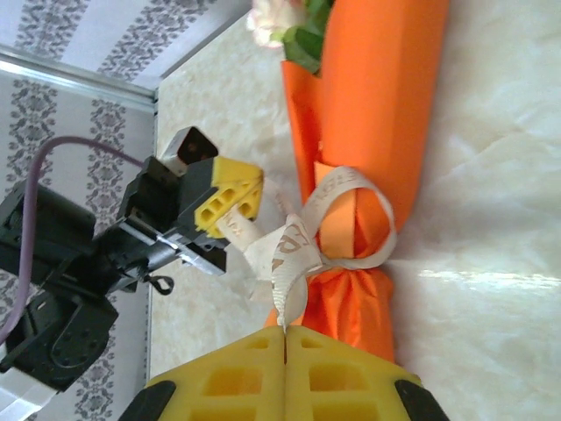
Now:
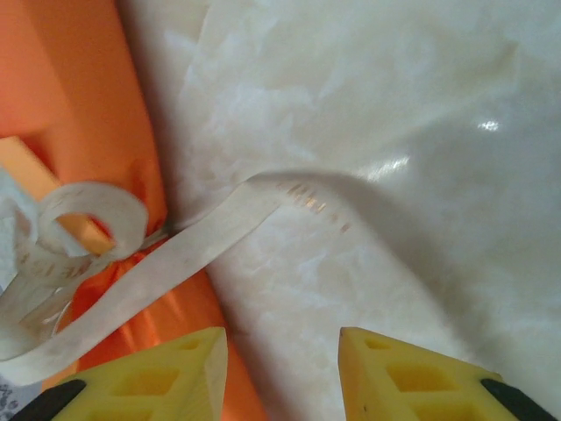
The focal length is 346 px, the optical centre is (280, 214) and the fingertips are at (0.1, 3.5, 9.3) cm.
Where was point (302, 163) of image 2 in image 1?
[532, 266]
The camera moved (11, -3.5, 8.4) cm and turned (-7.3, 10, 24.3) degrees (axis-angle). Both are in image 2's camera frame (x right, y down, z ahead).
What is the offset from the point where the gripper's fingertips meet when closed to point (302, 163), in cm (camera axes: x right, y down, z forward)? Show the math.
In image 1: (532, 266)
Lens distortion: small
Corrected for the turn = (532, 266) rotated by (7.3, -10, -24.3) degrees = (442, 134)
Disparity in x = 442 - 302 = 140 px
Pixels from centre = 442 - 280 = 162 px
Depth = (focal length · move right - pixels from centre · move ahead) / disparity = (346 · 11 - 162 · 8.4) / 140 = (3806 - 1360.8) / 140 = 2445.2 / 140 = 17.5 cm
Right of the camera = (x - centre x) · depth / focal length = (302 - 280) · 17.5 / 346 = 1.1 cm
Down from the camera = (y - centre y) · depth / focal length = (163 - 214) · 17.5 / 346 = -2.6 cm
From the fingertips = (right, down, depth) - fingertips = (1.1, -2.6, 17.5) - (0.1, 3.5, 9.3) = (1.0, -6.1, 8.2) cm
Between the fingers? no
